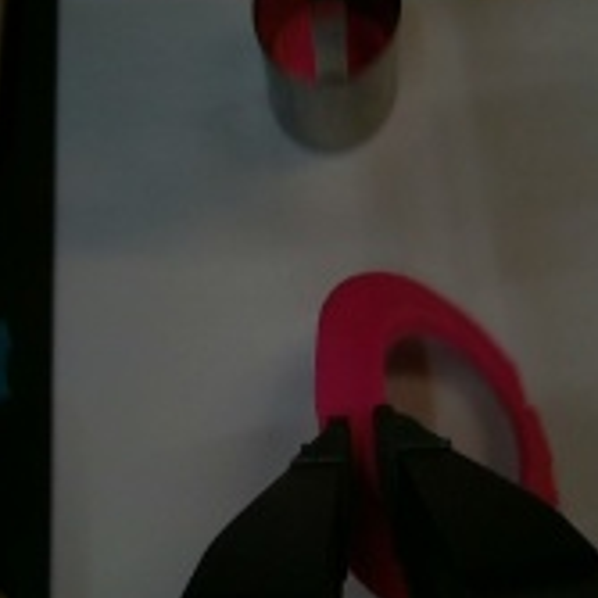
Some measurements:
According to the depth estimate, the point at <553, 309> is 186 mm from the camera.
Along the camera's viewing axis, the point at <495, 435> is 177 mm out.
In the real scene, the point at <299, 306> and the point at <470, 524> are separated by 117 mm, point to point.
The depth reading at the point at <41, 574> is 187 mm.
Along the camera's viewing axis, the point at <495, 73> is 212 mm out.
